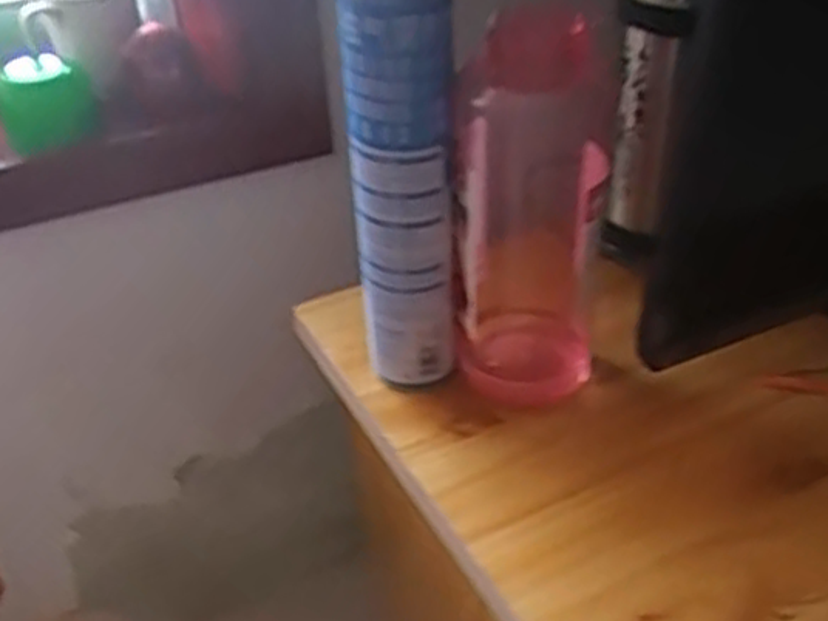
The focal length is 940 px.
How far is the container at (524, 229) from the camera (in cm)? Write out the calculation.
Edge pixels: (531, 8), (531, 404)
True span: about 26.2 cm
Apparent span = 404 - 8 = 396 px
Depth = focal length * true span / apparent span = 940 * 26.2 / 396 = 62.2 cm
